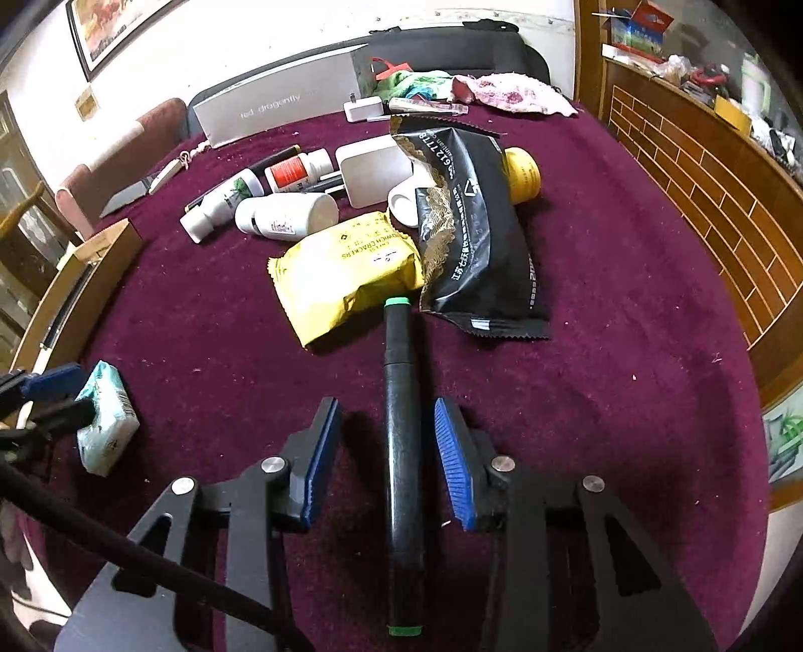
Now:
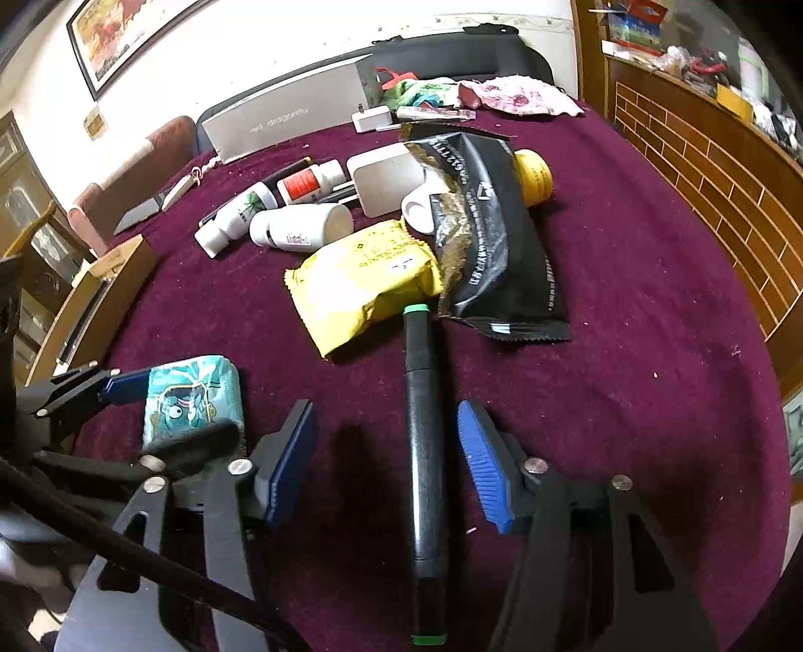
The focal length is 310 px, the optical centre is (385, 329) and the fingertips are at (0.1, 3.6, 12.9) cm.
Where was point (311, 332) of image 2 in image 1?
[292, 322]
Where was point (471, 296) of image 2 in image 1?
[452, 291]
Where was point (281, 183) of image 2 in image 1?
[268, 171]
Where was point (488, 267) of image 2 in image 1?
[470, 263]
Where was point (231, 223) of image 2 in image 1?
[217, 209]
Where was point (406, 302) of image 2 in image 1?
[387, 295]
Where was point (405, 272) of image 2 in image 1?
[387, 265]
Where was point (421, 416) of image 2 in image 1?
[399, 409]
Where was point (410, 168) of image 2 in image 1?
[398, 160]
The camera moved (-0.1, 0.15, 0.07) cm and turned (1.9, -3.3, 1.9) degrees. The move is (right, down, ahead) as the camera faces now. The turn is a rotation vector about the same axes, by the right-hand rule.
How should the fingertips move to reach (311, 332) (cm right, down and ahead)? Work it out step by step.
Match in image 1: (292, 322)
Lens distortion: small
Without the rotation = (292, 322) rotated by (-1.9, 3.3, -1.9) degrees = (311, 335)
Disparity in y = 335 − 332 = 3 px, too small to triangulate
Depth ≈ 15.4 cm
Right of the camera = (x − centre x) × depth ÷ focal length = (311 − 385) × 15.4 ÷ 310 = -3.7 cm
Down from the camera = (y − centre y) × depth ÷ focal length = (332 − 329) × 15.4 ÷ 310 = 0.1 cm
From the fingertips = (right, down, depth) − fingertips = (-3.7, 0.1, 15.4) − (0.1, 3.6, 12.9) = (-3.8, -3.5, 2.5) cm
Between the fingers? no
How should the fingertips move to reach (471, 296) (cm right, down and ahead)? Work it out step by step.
Match in image 1: (452, 291)
Lens distortion: small
Without the rotation = (452, 291) rotated by (-1.9, 3.3, -1.9) degrees = (470, 298)
Disparity in y = 298 − 296 = 2 px, too small to triangulate
Depth ≈ 11.9 cm
Right of the camera = (x − centre x) × depth ÷ focal length = (471 − 385) × 11.9 ÷ 310 = 3.3 cm
Down from the camera = (y − centre y) × depth ÷ focal length = (296 − 329) × 11.9 ÷ 310 = -1.3 cm
From the fingertips = (right, down, depth) − fingertips = (3.3, -1.3, 11.9) − (0.1, 3.6, 12.9) = (3.2, -4.9, -1.0) cm
Between the fingers? no
